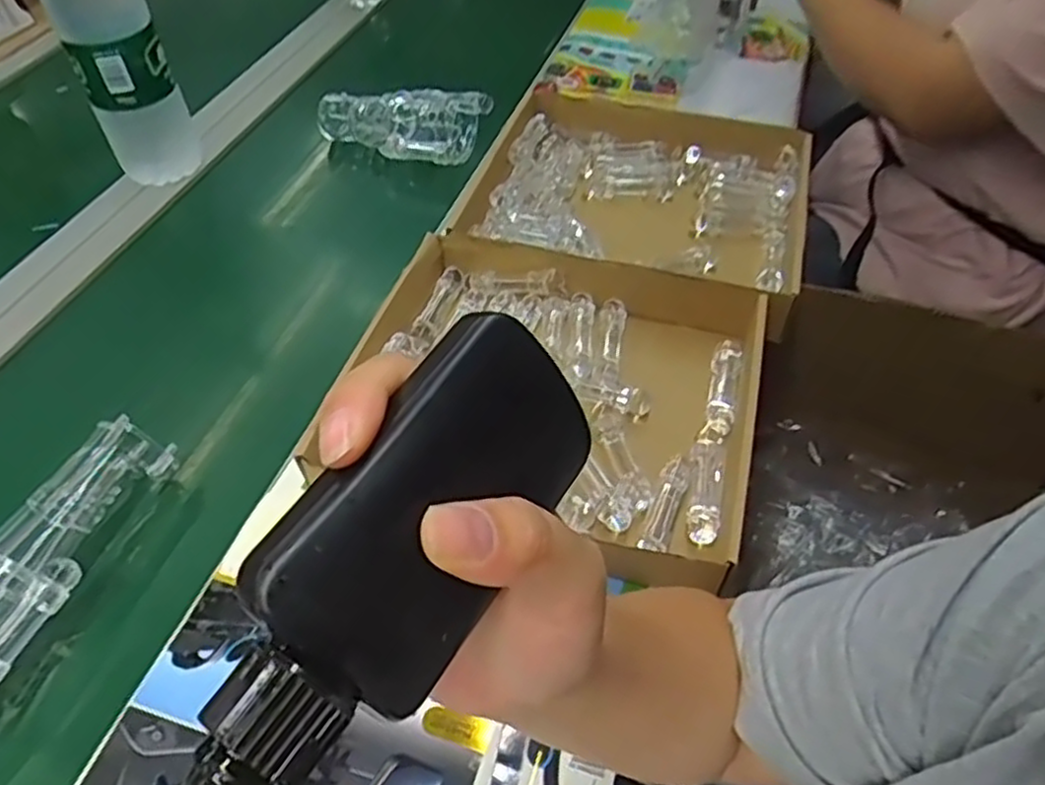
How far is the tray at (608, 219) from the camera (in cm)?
75.8
